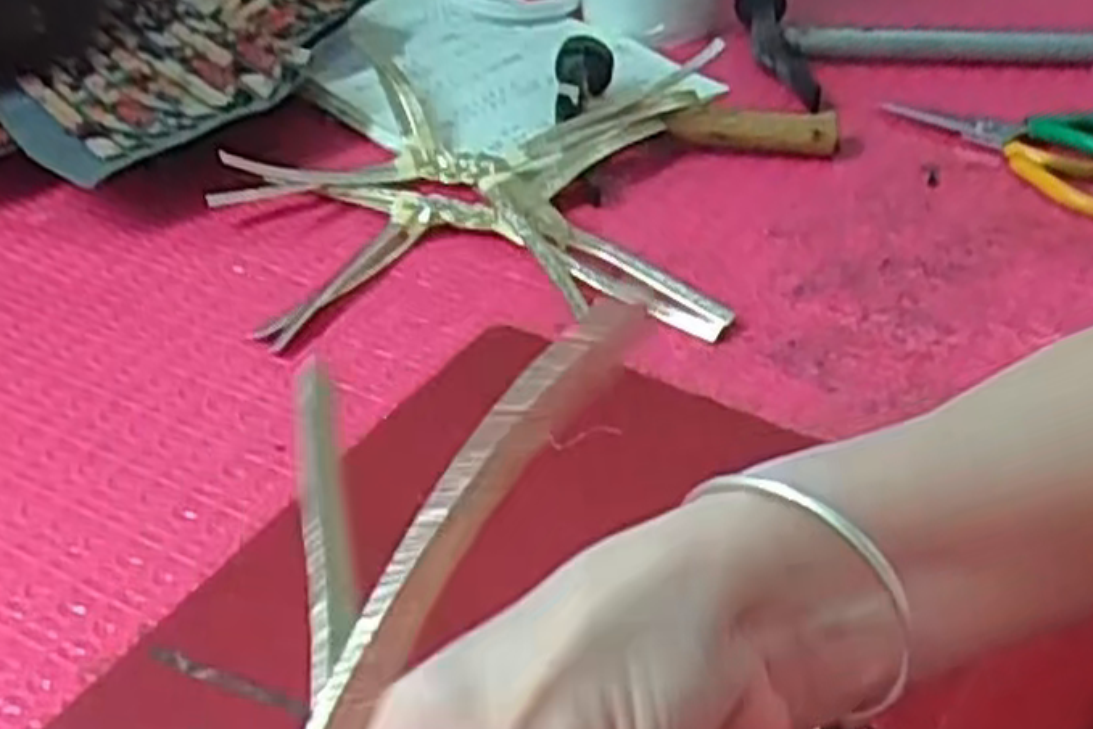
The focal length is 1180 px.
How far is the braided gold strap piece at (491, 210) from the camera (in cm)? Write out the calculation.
Edge pixels: (254, 332), (734, 315)
Actual size ≈ 24.5 cm
Size in pixels = √((734 − 254)² + (332 − 315)²) = 480 px
Depth = focal length × actual size ÷ size in pixels = 1180 × 24.5 ÷ 480 = 60.2 cm
